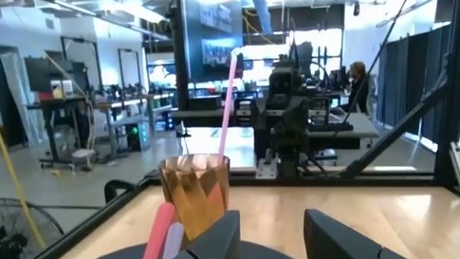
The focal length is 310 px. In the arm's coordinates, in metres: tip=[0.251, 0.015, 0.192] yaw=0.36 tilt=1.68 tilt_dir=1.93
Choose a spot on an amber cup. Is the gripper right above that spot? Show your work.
Amber cup: at (193, 173)
Going straight down, the gripper lands: below the picture
Error right in the picture ~ -0.068 m
Error up in the picture ~ 0.239 m
Picture right, in the arm's axes = (cos(yaw), sin(yaw)) = (cos(0.36), sin(0.36)) = (0.936, 0.352)
Picture up, in the arm's axes = (-sin(yaw), cos(yaw)) = (-0.352, 0.936)
Move = error right * picture right + error up * picture up = -0.068 * (0.936, 0.352) + 0.239 * (-0.352, 0.936) = (-0.148, 0.200) m
Goal = tip + move = (0.251, 0.015) + (-0.148, 0.200) = (0.103, 0.215) m
Length of the move = sqrt((-0.148)**2 + 0.200**2) = 0.249 m
Lined up (within 0.02 m)? 0.249 >= 0.02, so no
